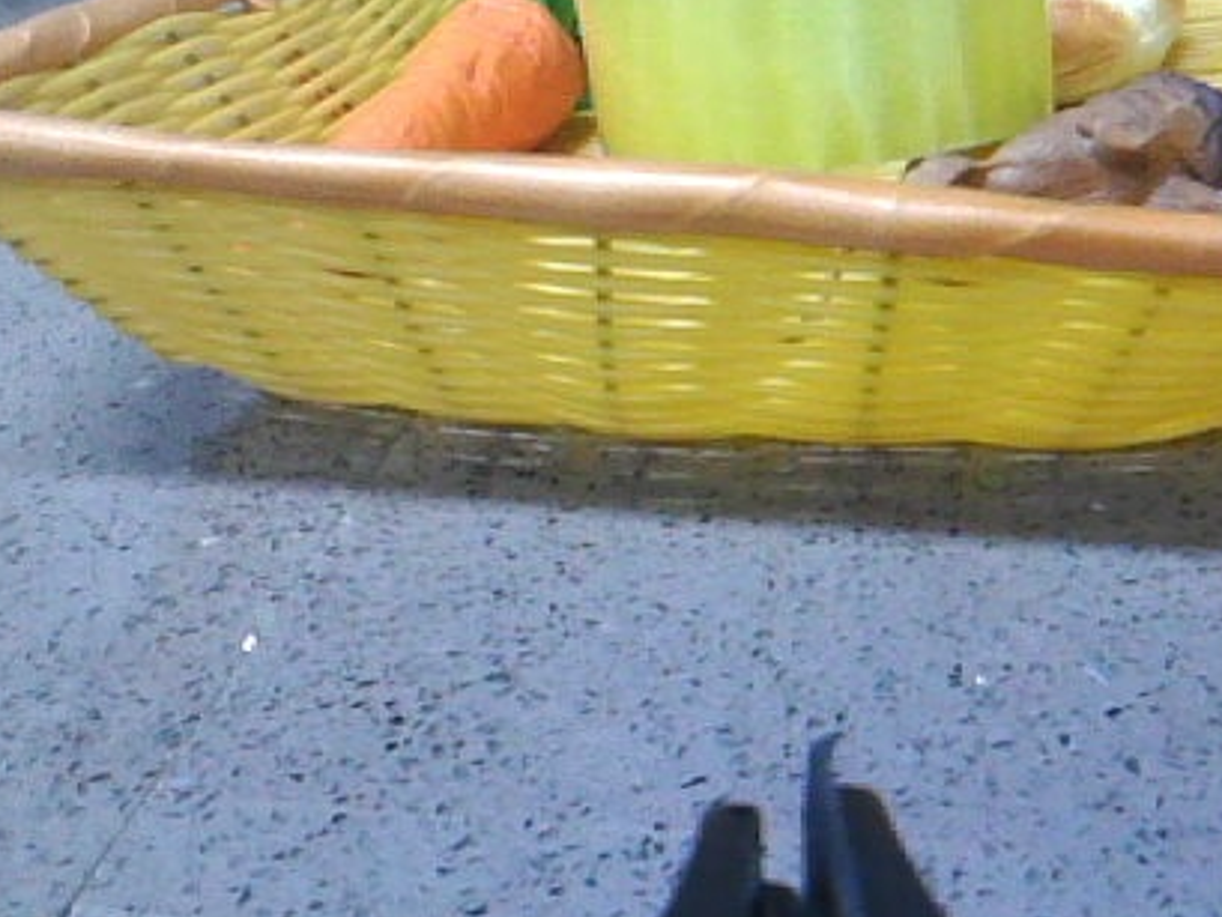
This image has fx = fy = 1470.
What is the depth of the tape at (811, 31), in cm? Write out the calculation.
Actual size ≈ 10.4 cm
Opposite edges: (590, 77), (1047, 24)
Apparent size = √((1047 - 590)² + (77 - 24)²) = 460 px
Distance from the camera = focal length · actual size / apparent size = 1470 · 10.4 / 460 = 33.2 cm
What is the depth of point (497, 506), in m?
0.269
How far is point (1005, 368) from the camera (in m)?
0.251
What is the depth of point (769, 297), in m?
0.240
